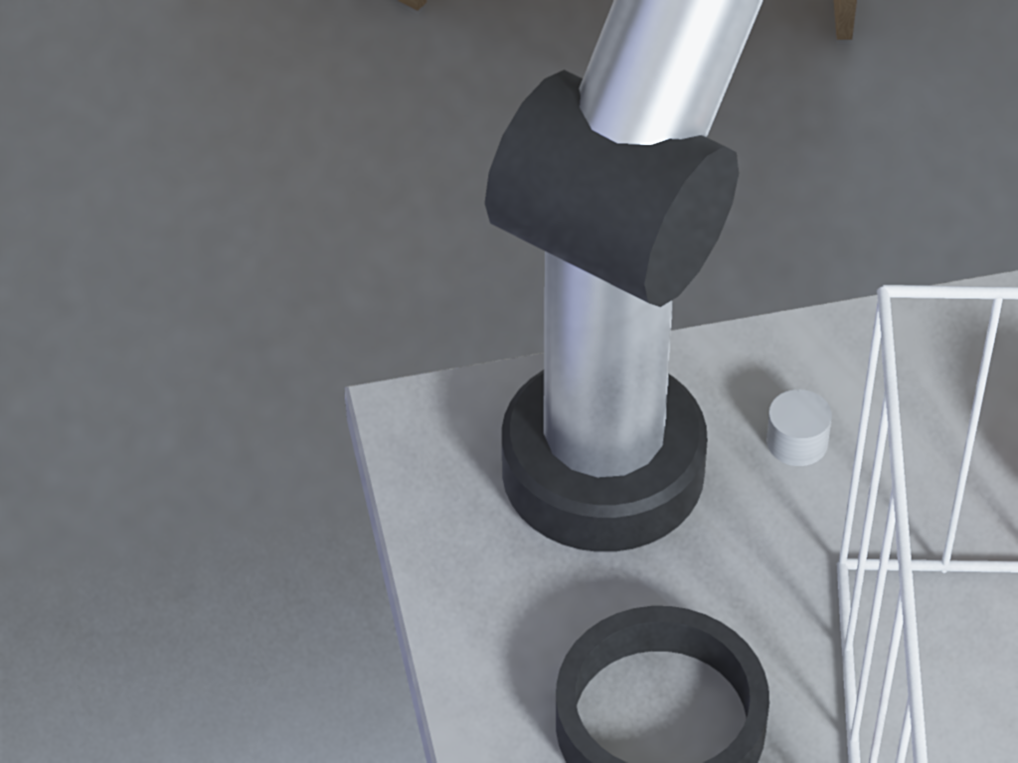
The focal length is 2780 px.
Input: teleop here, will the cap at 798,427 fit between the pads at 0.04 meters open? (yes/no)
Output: yes
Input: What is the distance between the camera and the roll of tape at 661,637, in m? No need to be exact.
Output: 1.2
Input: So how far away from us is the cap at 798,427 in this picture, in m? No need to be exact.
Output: 1.3
